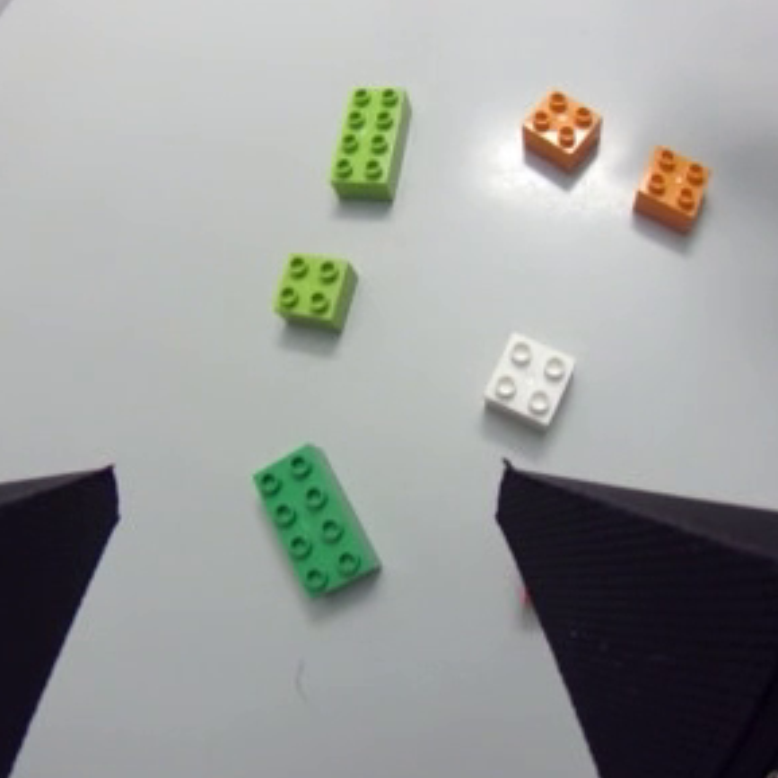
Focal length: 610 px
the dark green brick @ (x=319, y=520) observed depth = 26 cm
